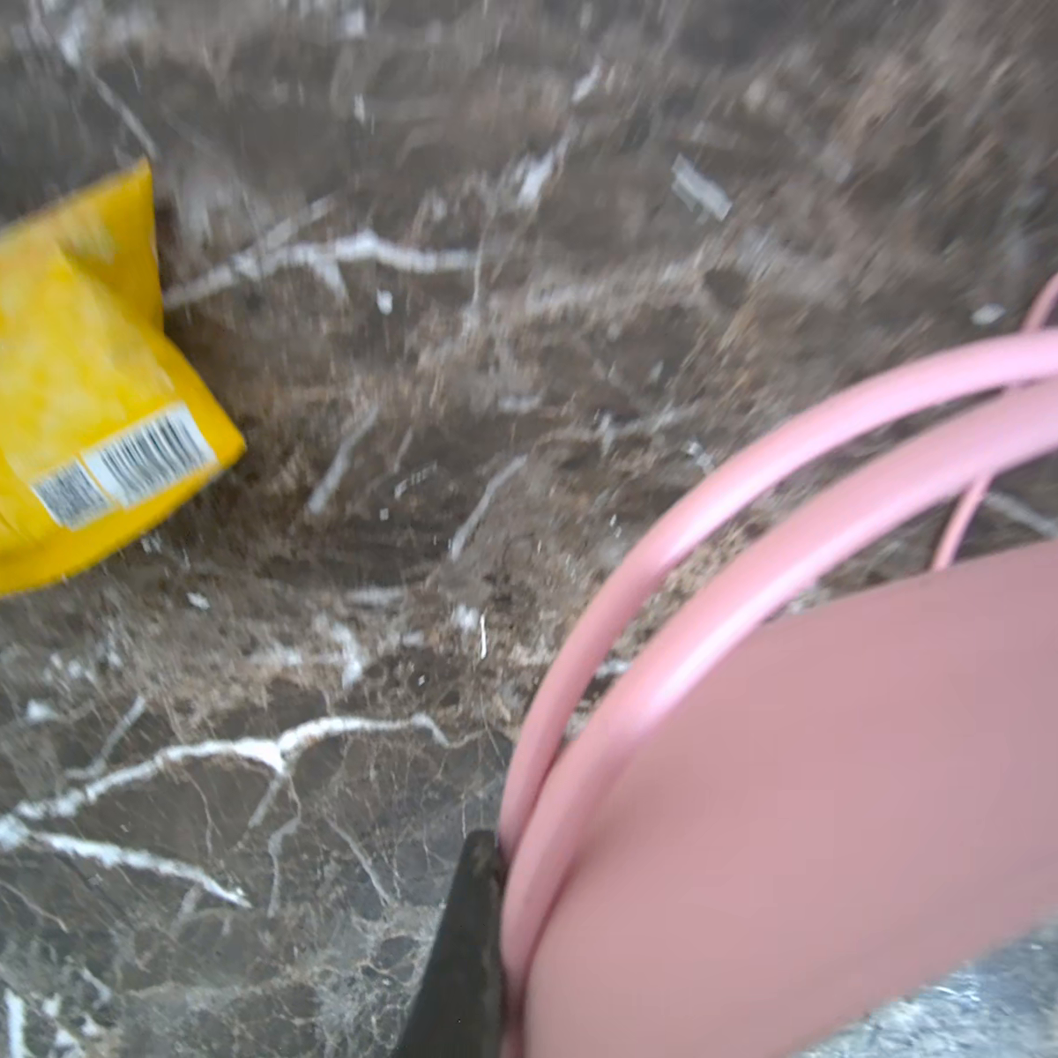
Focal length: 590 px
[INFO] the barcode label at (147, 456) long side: 0.047 meters
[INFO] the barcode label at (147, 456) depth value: 0.166 meters
